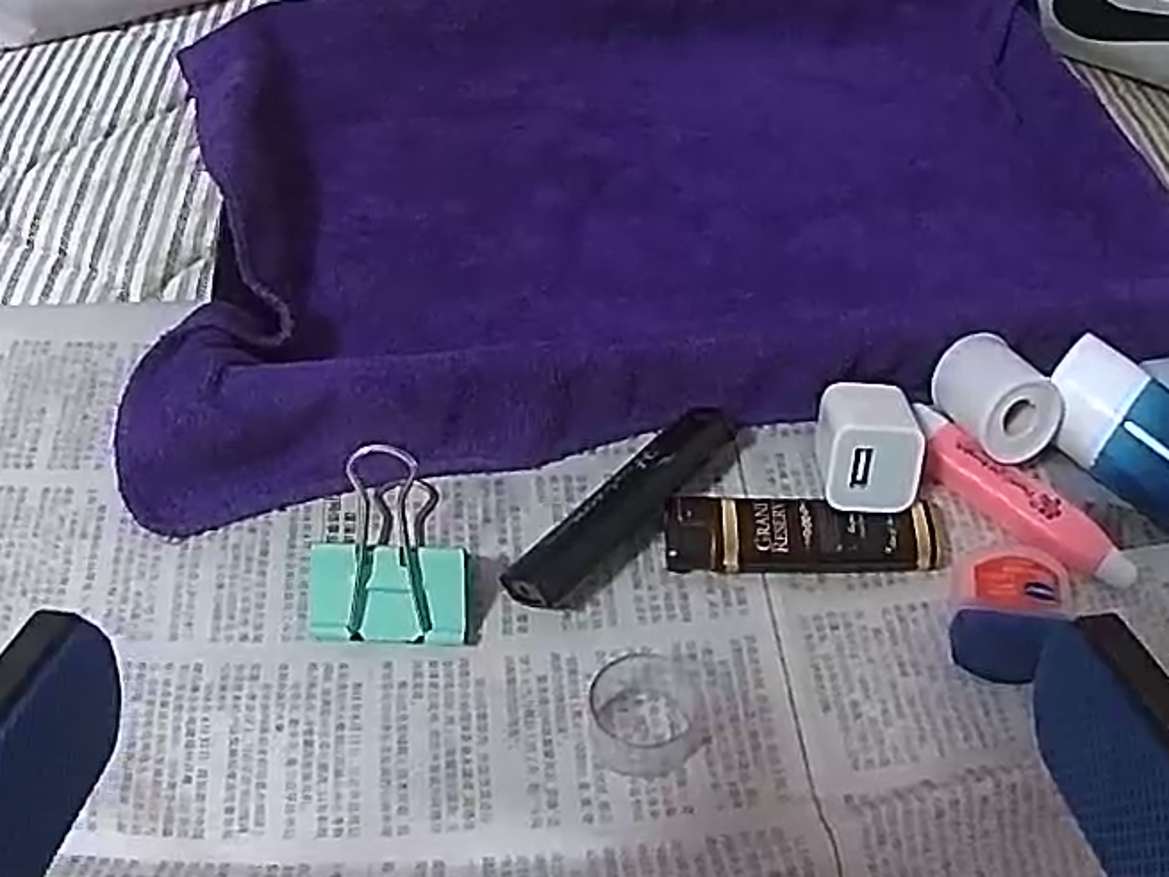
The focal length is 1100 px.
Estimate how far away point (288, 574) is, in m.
0.292
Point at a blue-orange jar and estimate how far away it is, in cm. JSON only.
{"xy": [1018, 606], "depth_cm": 26.3}
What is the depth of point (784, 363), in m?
0.313
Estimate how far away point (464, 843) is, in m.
0.236
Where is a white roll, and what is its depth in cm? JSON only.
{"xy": [1000, 400], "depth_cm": 29.7}
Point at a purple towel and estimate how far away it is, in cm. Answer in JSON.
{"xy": [688, 177], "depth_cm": 40.7}
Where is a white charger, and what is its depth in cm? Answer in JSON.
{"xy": [870, 449], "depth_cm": 29.1}
